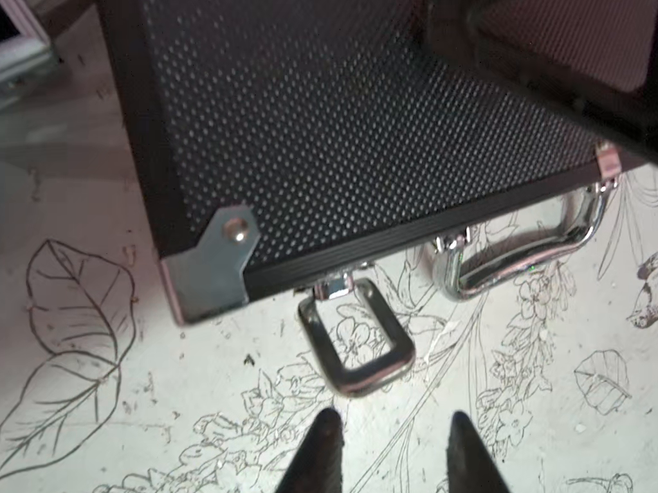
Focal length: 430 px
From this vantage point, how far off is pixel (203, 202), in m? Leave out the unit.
0.103
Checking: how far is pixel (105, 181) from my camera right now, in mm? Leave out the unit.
153
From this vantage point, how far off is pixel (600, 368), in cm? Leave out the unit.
23.2
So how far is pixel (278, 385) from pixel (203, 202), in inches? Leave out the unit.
3.7
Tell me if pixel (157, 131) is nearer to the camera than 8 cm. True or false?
false
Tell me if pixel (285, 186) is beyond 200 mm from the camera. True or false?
false
